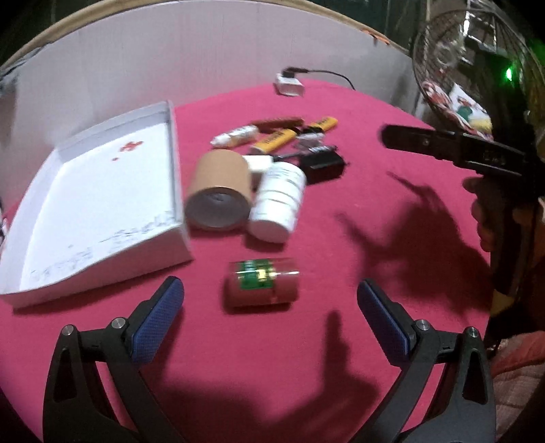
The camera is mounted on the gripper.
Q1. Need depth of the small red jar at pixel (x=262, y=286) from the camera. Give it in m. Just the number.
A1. 0.114

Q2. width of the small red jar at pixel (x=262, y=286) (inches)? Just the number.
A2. 1.1

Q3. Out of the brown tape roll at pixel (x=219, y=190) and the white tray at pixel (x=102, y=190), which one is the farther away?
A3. white tray

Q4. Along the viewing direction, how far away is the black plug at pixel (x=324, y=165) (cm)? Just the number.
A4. 19.6

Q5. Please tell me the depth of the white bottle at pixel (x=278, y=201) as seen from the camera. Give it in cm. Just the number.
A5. 14.5

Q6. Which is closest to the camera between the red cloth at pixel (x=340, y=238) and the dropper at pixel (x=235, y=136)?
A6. red cloth

